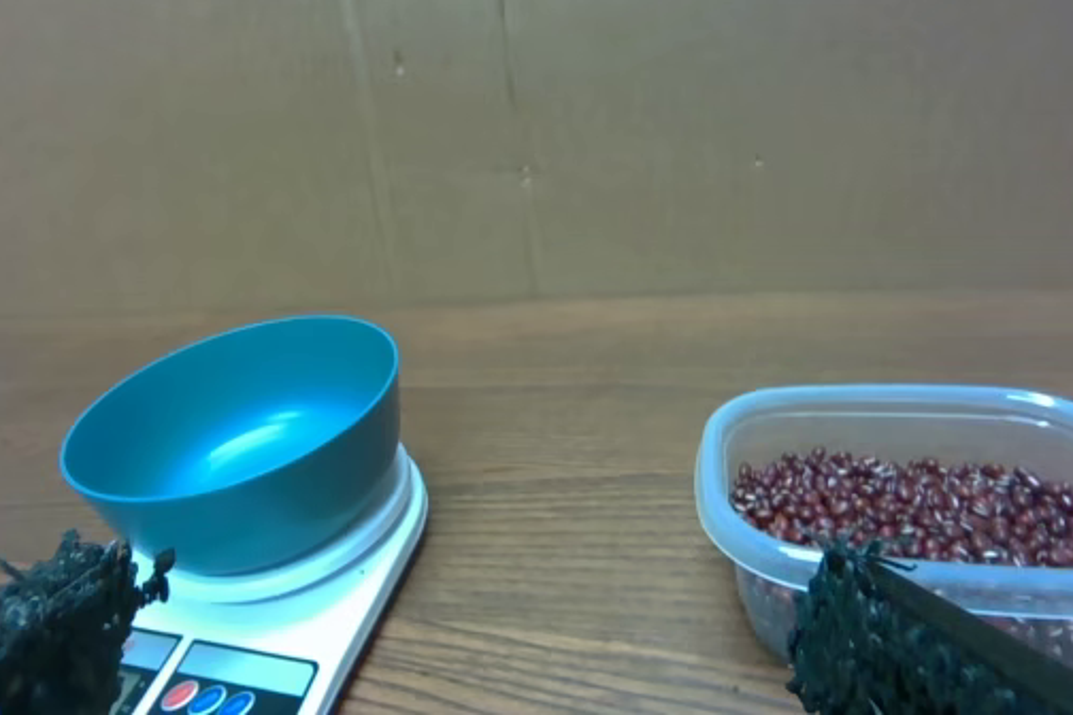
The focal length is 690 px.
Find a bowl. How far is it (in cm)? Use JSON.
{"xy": [230, 450], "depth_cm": 41.1}
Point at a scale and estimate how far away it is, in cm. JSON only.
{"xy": [250, 647], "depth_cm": 30.4}
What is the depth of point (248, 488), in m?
0.282
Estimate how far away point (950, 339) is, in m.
0.484
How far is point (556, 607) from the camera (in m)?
0.326
